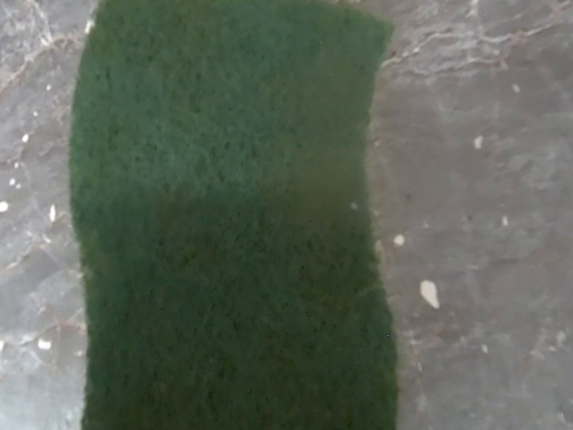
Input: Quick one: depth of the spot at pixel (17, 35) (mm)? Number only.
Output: 116
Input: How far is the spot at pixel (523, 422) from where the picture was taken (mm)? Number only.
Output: 123
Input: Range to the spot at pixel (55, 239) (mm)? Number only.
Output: 116
